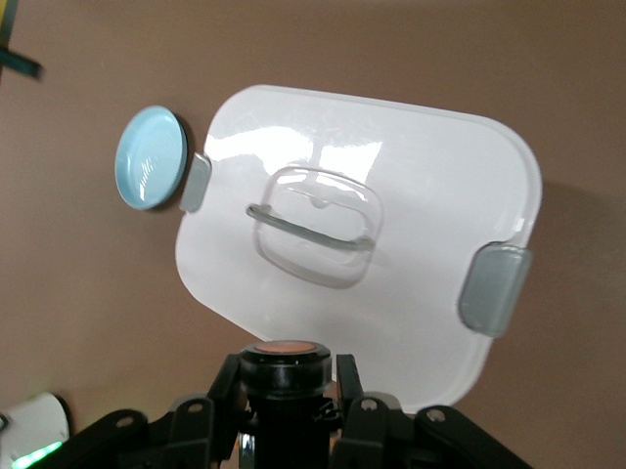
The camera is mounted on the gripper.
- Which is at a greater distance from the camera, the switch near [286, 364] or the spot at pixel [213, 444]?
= switch near [286, 364]
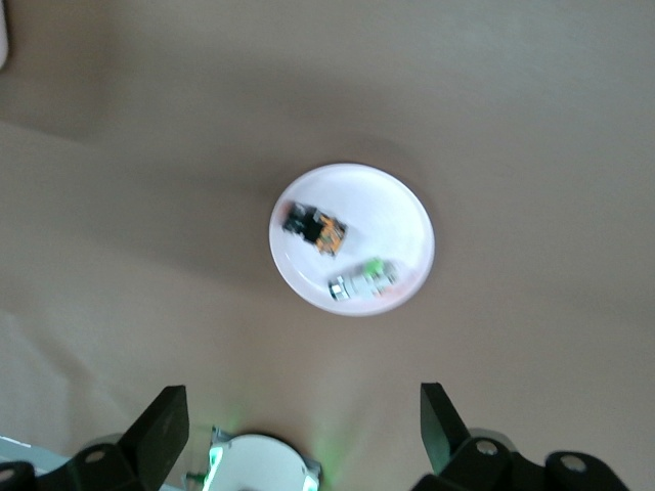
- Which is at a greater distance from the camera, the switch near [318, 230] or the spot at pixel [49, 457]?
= spot at pixel [49, 457]
